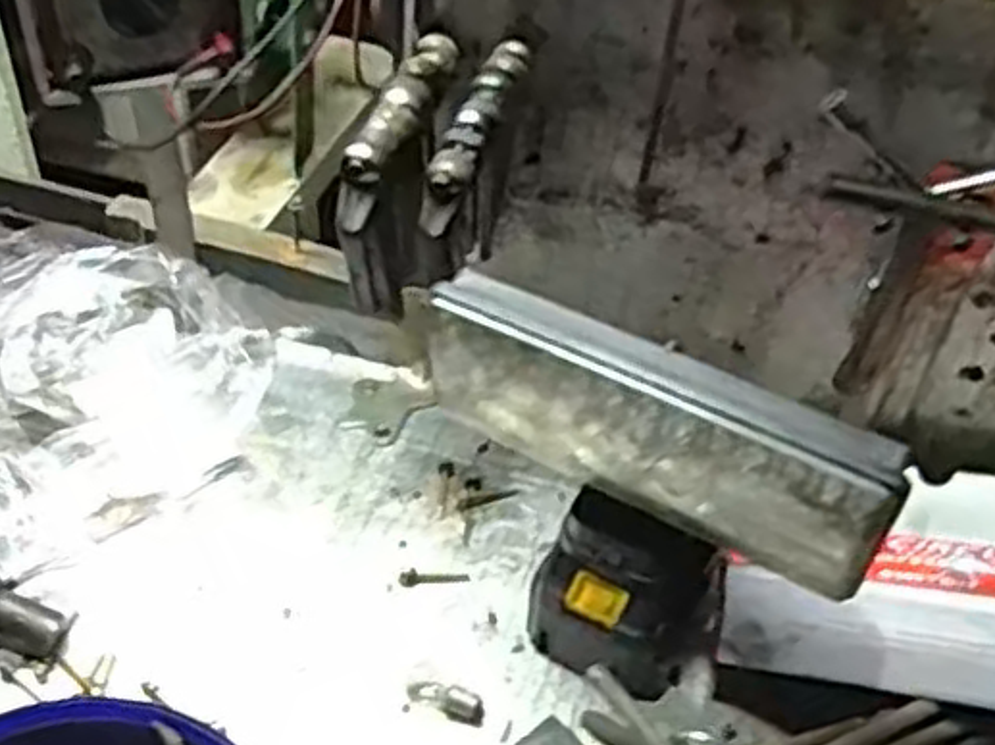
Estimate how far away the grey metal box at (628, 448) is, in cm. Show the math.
Edges: (407, 320), (892, 529)
Real size: about 24.2 cm
Apparent size = sqrt((892 - 407)^2 + (529 - 320)^2) = 528 px
Focal length: about 1170 px
Distance from the camera = focal length * real size / apparent size = 1170 * 24.2 / 528 = 53.6 cm
